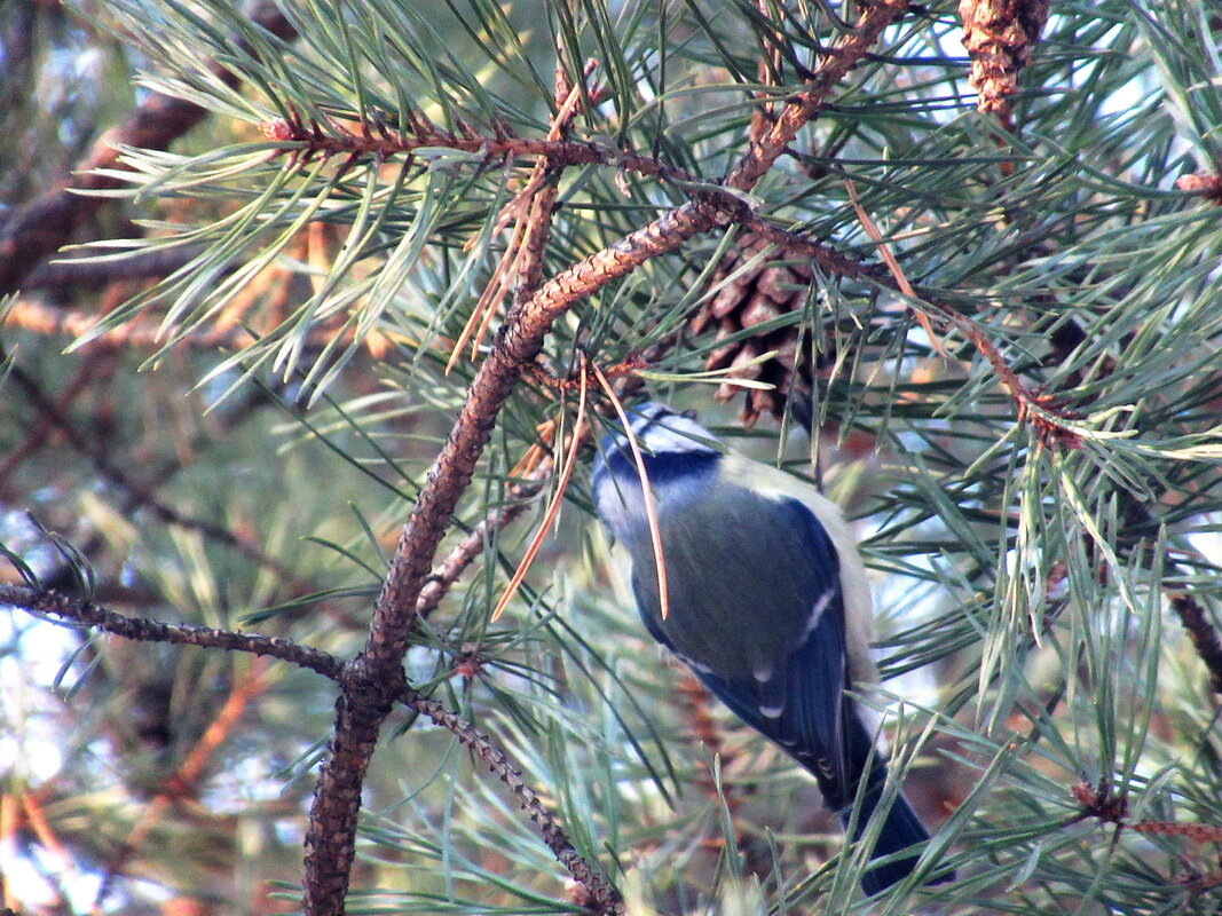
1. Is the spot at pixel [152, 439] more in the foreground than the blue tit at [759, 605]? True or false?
False
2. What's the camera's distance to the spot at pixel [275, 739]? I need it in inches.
Approx. 18.0 inches
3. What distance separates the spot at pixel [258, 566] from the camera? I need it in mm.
Approx. 443 millimeters
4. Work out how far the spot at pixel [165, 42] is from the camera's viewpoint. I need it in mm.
Approx. 248 millimeters
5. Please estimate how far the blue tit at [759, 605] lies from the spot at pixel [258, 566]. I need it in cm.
Approx. 13.0 centimeters
